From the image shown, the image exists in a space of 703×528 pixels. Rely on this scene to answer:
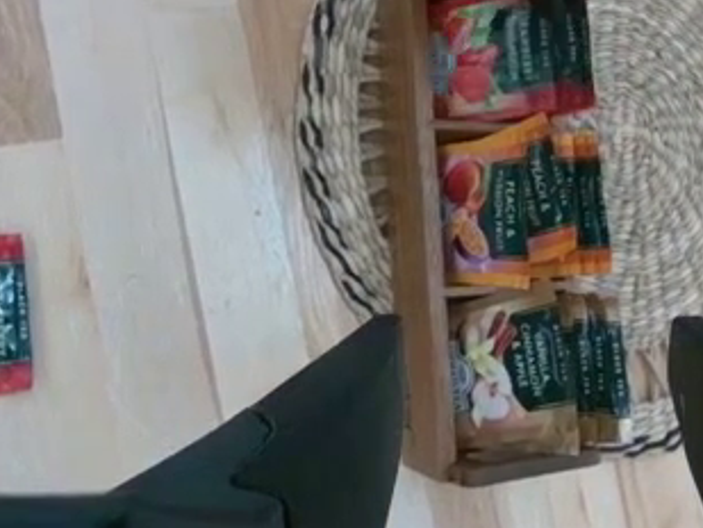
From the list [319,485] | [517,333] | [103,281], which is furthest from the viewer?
[103,281]

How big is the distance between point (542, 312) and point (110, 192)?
19.9cm

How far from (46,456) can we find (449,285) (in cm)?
18.3

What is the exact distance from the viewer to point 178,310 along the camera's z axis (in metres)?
0.352

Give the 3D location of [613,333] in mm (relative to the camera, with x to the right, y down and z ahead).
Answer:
(119, 32, 324)

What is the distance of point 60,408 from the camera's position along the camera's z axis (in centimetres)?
33.6

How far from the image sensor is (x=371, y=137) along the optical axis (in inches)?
14.92

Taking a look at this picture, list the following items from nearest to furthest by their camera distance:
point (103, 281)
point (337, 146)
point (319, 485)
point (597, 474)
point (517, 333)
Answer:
point (319, 485) < point (517, 333) < point (103, 281) < point (337, 146) < point (597, 474)

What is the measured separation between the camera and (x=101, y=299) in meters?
0.343

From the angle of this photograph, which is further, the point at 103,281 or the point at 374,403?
the point at 103,281

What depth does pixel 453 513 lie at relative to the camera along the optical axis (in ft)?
1.240

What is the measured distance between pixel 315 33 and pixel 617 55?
0.186 m

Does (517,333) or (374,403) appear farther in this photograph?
(517,333)

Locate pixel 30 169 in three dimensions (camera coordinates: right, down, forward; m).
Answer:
(-0.136, -0.042, 0.340)

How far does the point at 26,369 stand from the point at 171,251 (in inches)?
2.94

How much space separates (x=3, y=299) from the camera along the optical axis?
1.087 feet

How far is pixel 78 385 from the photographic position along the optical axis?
0.338 metres

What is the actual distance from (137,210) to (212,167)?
0.039 metres

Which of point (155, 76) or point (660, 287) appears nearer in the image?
point (155, 76)

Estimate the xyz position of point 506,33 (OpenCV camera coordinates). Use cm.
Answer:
(7.3, -10.9, 33.7)

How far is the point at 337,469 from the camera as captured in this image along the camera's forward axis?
74 mm

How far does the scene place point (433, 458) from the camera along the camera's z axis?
327mm

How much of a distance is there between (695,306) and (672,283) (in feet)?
0.071
